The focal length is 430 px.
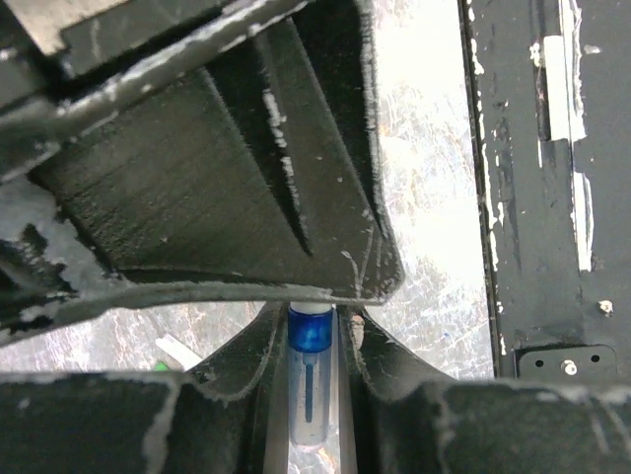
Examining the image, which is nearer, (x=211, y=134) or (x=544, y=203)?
(x=211, y=134)

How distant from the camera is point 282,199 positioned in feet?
0.272

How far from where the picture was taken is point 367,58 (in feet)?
0.252

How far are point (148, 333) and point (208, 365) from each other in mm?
326

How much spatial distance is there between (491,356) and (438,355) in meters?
0.041

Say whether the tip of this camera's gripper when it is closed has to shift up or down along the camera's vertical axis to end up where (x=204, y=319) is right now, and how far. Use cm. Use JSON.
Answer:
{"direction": "down", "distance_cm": 5.1}

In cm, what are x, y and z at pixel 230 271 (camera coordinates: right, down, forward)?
(-1.6, 0.6, 7.8)

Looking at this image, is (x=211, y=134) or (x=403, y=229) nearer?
(x=211, y=134)

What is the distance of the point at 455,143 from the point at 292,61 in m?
0.259

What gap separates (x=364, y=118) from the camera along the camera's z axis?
0.282 ft

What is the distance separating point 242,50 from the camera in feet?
0.212

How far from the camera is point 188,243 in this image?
72 mm

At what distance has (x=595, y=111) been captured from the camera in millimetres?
292

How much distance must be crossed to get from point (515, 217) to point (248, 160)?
0.938 feet

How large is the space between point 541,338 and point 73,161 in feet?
1.150

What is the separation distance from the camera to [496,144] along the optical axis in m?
0.307

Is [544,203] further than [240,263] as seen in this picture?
Yes

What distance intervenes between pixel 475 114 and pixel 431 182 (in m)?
0.057

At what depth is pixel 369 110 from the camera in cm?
8.4

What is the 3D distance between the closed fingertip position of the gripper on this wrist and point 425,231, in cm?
19.7

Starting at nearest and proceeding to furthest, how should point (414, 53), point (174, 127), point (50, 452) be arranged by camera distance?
point (50, 452), point (174, 127), point (414, 53)

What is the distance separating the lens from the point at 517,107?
0.301 m

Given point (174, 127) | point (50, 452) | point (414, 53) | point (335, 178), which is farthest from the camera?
point (414, 53)

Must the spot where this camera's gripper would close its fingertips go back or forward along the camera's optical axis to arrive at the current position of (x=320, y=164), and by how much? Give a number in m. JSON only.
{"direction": "back", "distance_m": 0.061}

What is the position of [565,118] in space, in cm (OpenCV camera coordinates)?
(17.6, -8.3, 29.7)

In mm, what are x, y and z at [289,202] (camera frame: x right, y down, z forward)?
(-5, -7, 84)

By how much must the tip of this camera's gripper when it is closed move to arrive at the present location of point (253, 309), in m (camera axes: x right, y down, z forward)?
(-0.051, 0.041, 0.207)
